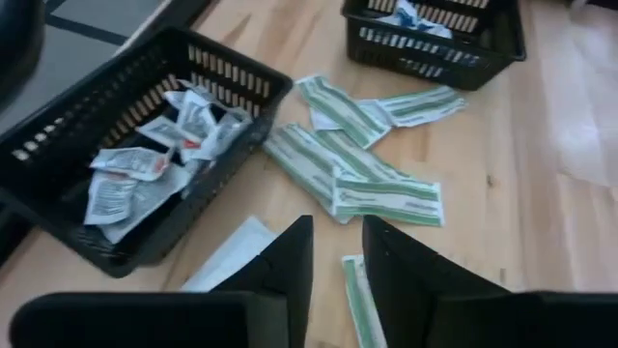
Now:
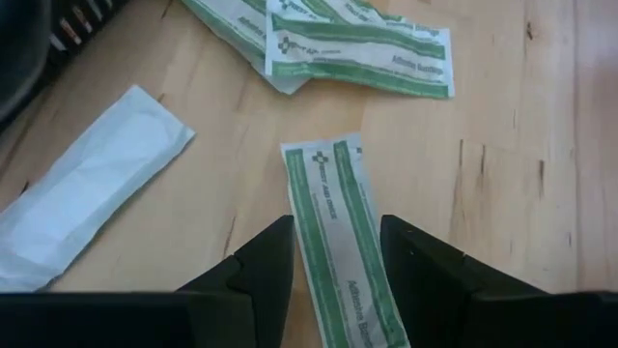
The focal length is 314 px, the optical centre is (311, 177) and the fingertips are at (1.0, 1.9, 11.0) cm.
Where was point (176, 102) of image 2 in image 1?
[274, 226]
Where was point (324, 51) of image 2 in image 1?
[366, 199]
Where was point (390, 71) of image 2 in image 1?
[404, 210]
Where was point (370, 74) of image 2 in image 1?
[392, 213]
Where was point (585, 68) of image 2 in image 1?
[525, 203]
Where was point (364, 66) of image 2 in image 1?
[389, 208]
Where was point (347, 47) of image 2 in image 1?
[378, 197]
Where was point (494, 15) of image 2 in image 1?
[467, 171]
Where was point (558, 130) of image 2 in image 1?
[511, 248]
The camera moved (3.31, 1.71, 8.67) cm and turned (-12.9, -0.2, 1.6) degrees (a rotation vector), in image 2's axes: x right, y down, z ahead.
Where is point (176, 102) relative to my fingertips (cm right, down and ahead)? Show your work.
Match in image 1: (274, 226)
Lens distortion: small
Without the rotation = (274, 226) rotated by (12.9, 0.2, -1.6) degrees = (276, 156)
Parallax in x = 276 − 176 = 100 px
Pixels from centre = 276 − 311 = -35 px
Depth = (focal length × move right − pixels from centre × move ahead) ÷ parallax = (314 × 3.31 − (-35) × 8.67) ÷ 100 = (1039.34 − (-303.45)) ÷ 100 = 1342.79 ÷ 100 = 13.4 cm
Right of the camera = (x − centre x) × depth ÷ focal length = (176 − 311) × 13.4 ÷ 314 = -5.8 cm
Down from the camera = (y − centre y) × depth ÷ focal length = (102 − 177) × 13.4 ÷ 314 = -3.2 cm
From the fingertips = (right, down, depth) − fingertips = (-5.8, -3.2, 13.4) − (1.0, 1.9, 11.0) = (-6.8, -5.1, 2.4) cm
Between the fingers? no
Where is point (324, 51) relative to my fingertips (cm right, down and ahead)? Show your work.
Match in image 1: (366, 199)
Lens distortion: small
Without the rotation = (366, 199) rotated by (12.9, 0.2, -1.6) degrees = (367, 126)
Parallax in y = 126 − 51 = 75 px
Pixels from centre = 126 − 177 = -51 px
Depth = (focal length × move down − pixels from centre × move ahead) ÷ parallax = (314 × 1.71 − (-51) × 8.67) ÷ 75 = (536.94 − (-442.17)) ÷ 75 = 979.11 ÷ 75 = 13.1 cm
Right of the camera = (x − centre x) × depth ÷ focal length = (324 − 311) × 13.1 ÷ 314 = 0.5 cm
Down from the camera = (y − centre y) × depth ÷ focal length = (51 − 177) × 13.1 ÷ 314 = -5.3 cm
From the fingertips = (right, down, depth) − fingertips = (0.5, -5.3, 13.1) − (1.0, 1.9, 11.0) = (-0.5, -7.2, 2.1) cm
Between the fingers? no
